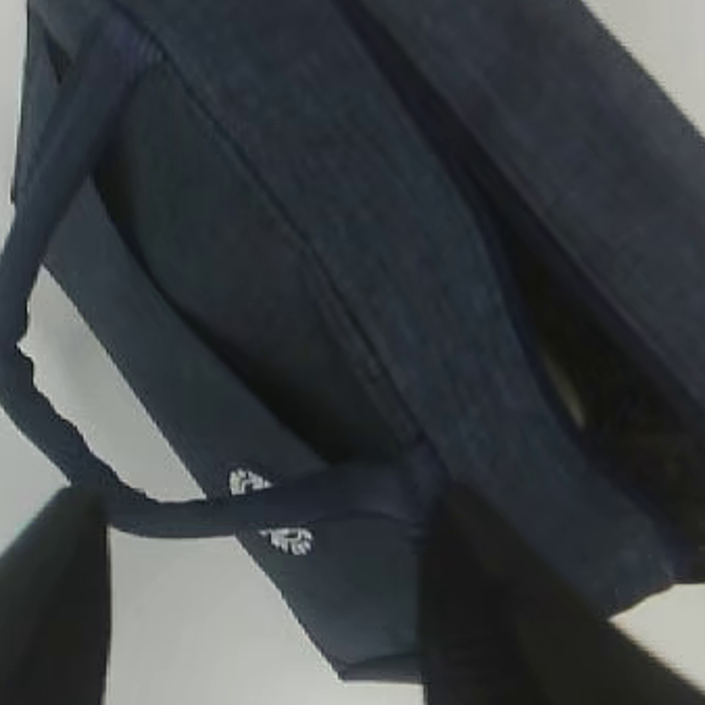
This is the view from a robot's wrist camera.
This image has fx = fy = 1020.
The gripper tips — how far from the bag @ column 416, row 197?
approximately 10.5 cm

